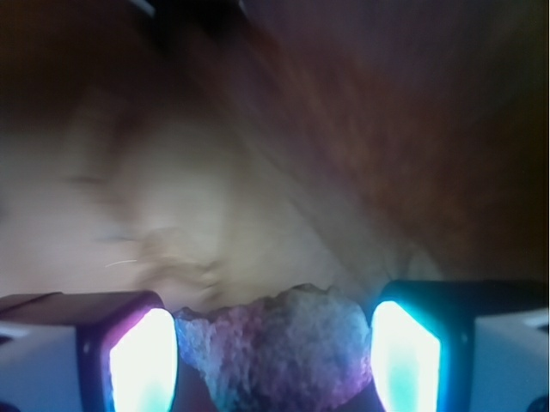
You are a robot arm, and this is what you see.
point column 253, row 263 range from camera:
0.109 metres
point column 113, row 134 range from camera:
0.106 metres
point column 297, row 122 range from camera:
0.122 metres
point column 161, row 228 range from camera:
0.104 metres
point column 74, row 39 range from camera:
0.103 metres
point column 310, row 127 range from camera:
0.122 metres
